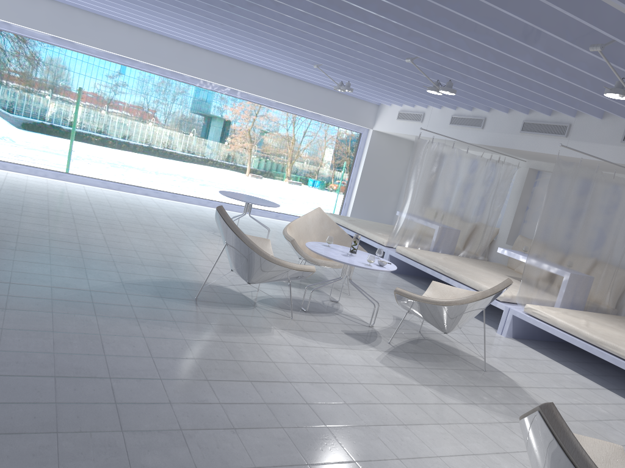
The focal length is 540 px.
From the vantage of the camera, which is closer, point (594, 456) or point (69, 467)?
point (69, 467)

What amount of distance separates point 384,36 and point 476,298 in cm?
256

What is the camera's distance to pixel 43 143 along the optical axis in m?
9.33

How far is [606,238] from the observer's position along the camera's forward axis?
19.3 ft

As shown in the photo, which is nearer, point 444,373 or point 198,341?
point 198,341

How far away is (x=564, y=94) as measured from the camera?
5670 millimetres

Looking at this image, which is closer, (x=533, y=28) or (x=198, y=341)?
(x=198, y=341)

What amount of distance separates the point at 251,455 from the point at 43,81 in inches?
345

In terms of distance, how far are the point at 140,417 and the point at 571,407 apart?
3066 millimetres

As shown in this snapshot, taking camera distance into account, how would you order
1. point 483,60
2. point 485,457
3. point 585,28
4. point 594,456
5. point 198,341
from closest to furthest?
1. point 594,456
2. point 485,457
3. point 198,341
4. point 585,28
5. point 483,60

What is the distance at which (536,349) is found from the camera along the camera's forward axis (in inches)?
208

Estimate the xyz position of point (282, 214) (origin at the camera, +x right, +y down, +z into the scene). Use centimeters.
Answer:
(-55, -36, 985)

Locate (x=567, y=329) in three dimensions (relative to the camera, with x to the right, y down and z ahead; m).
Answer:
(2.31, 0.86, 4.89)

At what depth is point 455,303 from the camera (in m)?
3.98

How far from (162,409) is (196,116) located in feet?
28.1

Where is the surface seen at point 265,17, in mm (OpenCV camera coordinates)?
(-449, -2086, 5204)

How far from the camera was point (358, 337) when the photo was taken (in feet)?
14.0

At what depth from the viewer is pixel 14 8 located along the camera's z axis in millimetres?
7219

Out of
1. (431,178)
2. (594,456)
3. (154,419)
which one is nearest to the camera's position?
(594,456)

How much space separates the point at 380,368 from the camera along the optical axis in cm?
373

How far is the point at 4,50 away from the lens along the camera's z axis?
877 cm

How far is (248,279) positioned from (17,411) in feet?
6.99

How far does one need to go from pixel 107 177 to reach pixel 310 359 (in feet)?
24.9
